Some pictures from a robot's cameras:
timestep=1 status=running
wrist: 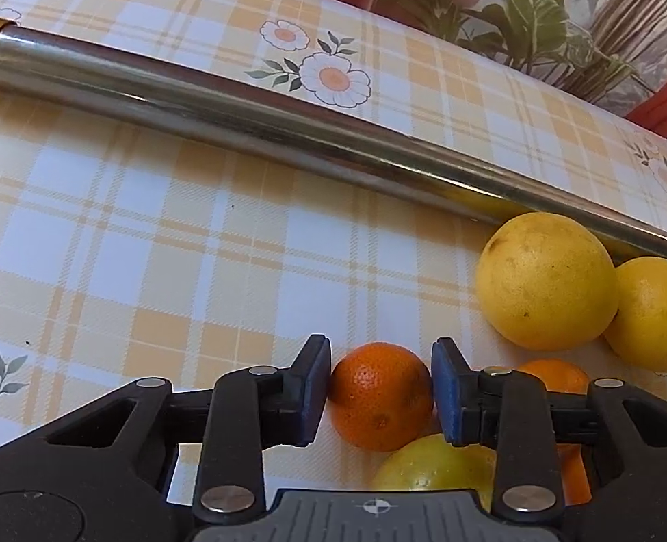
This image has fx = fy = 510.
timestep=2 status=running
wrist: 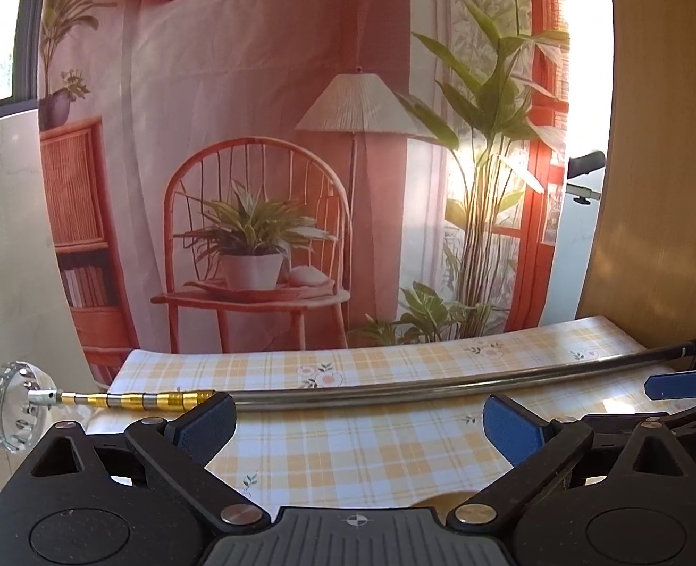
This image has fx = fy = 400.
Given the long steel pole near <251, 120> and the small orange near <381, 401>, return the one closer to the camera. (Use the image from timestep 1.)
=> small orange
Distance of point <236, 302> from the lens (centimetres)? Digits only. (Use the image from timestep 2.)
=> 88.5
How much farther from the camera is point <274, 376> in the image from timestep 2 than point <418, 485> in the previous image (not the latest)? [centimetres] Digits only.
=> 42.6
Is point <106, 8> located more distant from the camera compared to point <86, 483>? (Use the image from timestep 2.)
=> Yep
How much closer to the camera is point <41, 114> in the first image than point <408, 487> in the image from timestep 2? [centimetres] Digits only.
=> 19.0
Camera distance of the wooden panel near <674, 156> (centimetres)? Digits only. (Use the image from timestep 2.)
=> 53.9
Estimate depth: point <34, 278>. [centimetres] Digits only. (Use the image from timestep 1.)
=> 15.4
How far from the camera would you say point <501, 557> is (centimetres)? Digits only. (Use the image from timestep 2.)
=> 4.6
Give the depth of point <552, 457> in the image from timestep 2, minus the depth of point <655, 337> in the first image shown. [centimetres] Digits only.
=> -12.2
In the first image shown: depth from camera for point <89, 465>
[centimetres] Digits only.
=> 6.7
